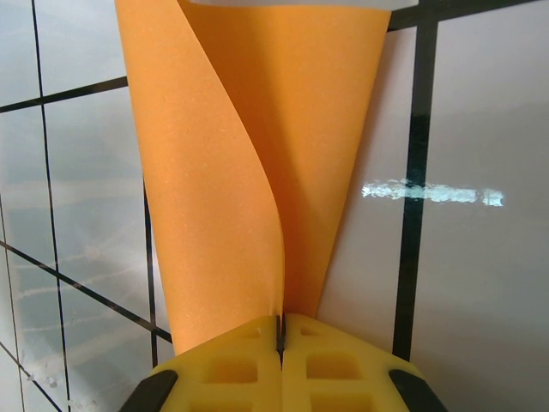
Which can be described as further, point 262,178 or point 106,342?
point 106,342

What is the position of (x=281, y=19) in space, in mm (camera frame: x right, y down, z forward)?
(2, -44, 78)

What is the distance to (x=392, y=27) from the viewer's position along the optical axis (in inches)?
2.76

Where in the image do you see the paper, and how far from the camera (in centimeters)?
(257, 154), 8.8 centimeters

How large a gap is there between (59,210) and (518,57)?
20.9 centimetres

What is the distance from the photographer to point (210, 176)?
0.10m

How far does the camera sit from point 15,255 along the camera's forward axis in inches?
9.75

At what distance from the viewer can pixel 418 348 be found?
74 mm

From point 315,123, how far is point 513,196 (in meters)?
0.04

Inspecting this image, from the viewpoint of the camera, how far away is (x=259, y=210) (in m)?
0.09

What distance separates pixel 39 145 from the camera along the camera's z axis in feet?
0.64

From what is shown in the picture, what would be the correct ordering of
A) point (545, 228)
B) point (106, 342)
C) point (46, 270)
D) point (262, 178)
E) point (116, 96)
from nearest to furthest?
point (545, 228)
point (262, 178)
point (116, 96)
point (106, 342)
point (46, 270)

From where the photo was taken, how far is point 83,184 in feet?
0.54

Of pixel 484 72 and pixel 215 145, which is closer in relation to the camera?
pixel 484 72

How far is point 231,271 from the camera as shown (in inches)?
3.86

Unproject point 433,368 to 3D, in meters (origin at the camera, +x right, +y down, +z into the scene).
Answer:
(0.035, 0.034, 0.073)

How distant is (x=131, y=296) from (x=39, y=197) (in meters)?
0.11
